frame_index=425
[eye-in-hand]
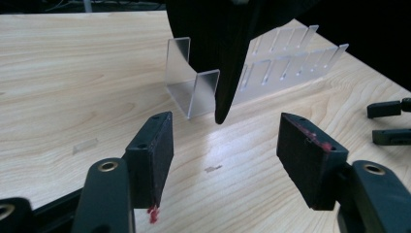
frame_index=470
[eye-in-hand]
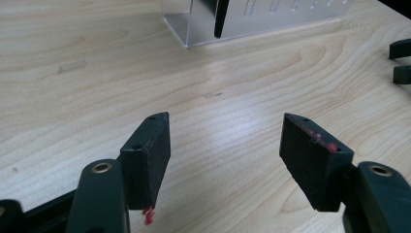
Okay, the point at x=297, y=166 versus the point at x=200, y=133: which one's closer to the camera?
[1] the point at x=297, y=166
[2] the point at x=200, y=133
[1]
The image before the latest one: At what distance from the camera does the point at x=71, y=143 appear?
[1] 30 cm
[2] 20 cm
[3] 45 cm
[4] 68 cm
[2]
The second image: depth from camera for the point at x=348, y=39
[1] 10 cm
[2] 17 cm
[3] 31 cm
[3]
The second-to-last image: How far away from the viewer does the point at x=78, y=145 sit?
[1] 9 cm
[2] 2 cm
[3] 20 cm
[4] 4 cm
[3]
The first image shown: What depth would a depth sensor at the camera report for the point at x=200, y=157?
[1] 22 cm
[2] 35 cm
[1]
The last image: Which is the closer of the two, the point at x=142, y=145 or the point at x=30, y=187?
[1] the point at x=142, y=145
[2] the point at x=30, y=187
[1]
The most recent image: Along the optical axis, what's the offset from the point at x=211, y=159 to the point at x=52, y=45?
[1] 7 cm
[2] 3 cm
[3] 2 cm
[2]
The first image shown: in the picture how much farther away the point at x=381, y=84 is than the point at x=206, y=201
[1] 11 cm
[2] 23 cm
[2]
